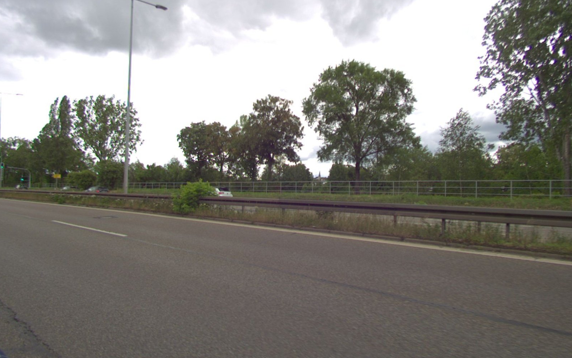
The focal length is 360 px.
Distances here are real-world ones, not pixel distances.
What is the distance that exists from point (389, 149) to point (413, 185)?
4140 mm

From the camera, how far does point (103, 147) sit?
78165 millimetres

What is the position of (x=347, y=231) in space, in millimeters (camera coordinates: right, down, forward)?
(1609, 1334, 9529)

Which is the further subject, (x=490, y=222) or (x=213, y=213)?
(x=213, y=213)

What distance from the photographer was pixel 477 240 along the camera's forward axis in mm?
7628

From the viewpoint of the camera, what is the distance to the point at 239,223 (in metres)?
11.9

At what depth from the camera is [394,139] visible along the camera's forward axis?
34.1 meters

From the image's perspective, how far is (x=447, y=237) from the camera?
8.03 metres

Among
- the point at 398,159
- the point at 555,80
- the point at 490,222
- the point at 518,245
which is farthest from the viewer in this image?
the point at 398,159

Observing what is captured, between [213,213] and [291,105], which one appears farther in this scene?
[291,105]

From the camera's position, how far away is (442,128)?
111ft

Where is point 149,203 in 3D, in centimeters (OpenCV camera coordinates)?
(-672, 116, 1752)

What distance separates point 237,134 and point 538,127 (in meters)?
34.8

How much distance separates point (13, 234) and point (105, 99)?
221 ft

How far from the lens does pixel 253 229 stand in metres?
10.6

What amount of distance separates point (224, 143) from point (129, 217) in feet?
116

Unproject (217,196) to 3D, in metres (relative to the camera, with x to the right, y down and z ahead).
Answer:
(-2.89, 0.71, 15.08)

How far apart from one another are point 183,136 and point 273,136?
19.6 metres

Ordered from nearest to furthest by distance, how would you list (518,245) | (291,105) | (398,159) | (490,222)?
(518,245) → (490,222) → (398,159) → (291,105)

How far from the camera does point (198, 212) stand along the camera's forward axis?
1398 centimetres

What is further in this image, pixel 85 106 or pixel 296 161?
pixel 85 106

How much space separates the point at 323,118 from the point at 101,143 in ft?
174

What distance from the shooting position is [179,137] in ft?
179
